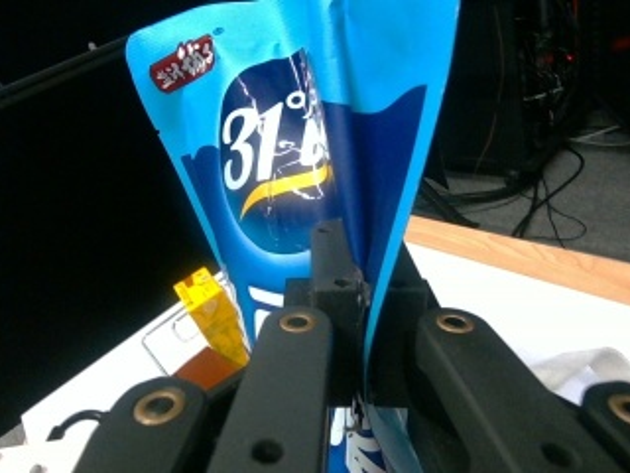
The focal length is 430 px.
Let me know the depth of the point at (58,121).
The camera is 1.066 metres from the point at (58,121).
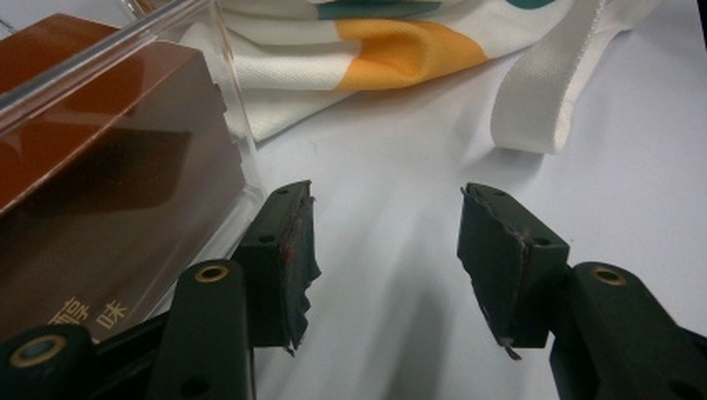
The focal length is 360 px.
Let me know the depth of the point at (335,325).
The camera is 0.112 metres from the point at (335,325).
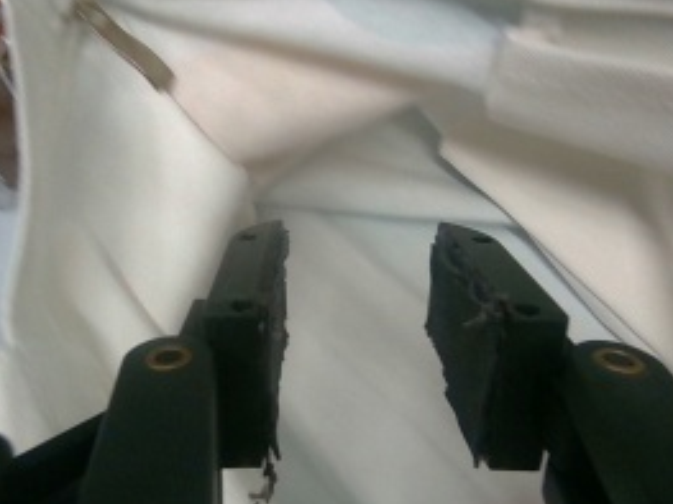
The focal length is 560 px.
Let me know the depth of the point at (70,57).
The camera is 0.160 metres from the point at (70,57).
